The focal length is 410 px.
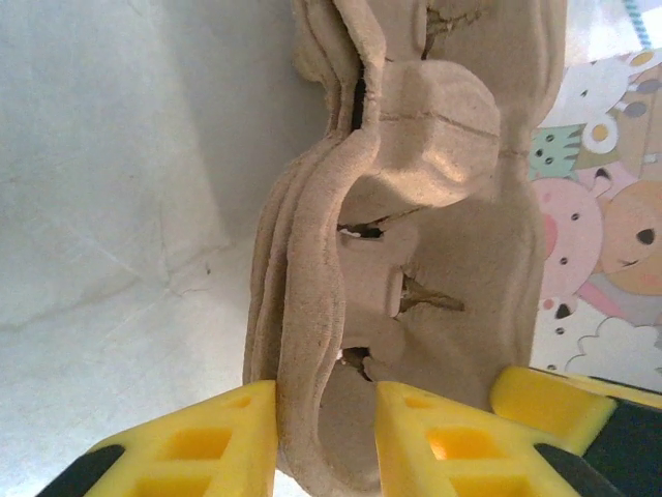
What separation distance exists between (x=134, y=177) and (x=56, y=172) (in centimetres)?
2.0

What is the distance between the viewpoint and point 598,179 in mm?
204

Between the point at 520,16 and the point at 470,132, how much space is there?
5.0 centimetres

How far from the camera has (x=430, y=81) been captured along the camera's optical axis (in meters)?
0.104

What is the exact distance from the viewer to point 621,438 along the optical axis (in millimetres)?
103

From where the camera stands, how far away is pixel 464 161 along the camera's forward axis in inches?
4.51

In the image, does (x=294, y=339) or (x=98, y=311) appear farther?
(x=98, y=311)

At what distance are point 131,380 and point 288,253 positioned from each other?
7.8cm

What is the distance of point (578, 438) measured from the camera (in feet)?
0.351

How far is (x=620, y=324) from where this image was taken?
188 mm

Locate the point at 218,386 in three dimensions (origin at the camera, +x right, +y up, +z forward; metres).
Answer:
(-0.040, -0.051, 0.151)

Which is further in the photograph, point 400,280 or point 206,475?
point 400,280

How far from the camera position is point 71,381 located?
12.0 centimetres

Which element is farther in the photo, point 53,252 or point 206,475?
point 53,252

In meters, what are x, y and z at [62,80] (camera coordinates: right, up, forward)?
(-0.071, 0.046, 0.109)

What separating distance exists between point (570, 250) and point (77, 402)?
0.225 metres

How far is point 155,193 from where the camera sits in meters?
0.128

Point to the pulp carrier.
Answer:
[434, 207]

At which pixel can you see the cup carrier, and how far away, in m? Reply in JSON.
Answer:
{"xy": [414, 259], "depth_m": 0.158}
